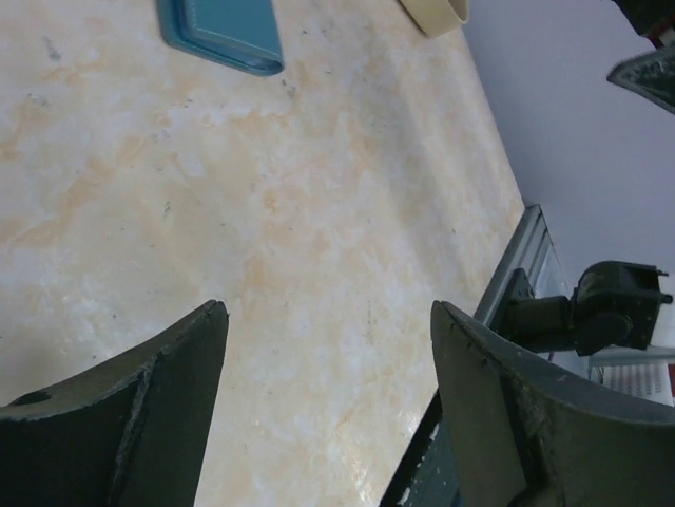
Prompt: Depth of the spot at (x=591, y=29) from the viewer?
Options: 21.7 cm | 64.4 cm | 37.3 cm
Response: 64.4 cm

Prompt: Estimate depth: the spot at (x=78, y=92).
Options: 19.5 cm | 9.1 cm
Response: 19.5 cm

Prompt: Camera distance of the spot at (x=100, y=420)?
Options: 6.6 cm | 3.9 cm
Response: 6.6 cm

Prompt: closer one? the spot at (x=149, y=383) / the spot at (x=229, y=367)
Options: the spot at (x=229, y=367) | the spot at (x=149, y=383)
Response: the spot at (x=149, y=383)

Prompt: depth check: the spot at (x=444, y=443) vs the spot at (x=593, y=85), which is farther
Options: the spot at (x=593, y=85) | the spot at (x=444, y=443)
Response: the spot at (x=593, y=85)

